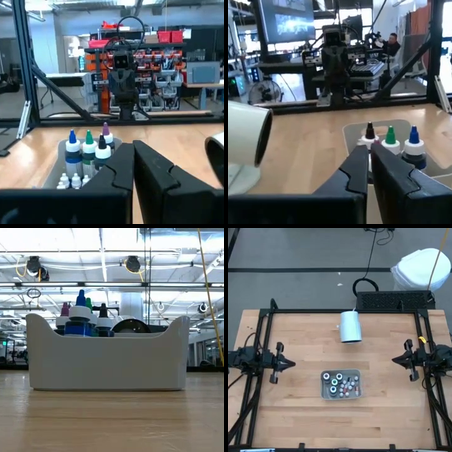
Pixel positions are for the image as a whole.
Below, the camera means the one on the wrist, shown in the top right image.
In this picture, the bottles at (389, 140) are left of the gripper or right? Looks like right.
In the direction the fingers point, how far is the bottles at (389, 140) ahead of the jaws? Estimated 16.9 cm.
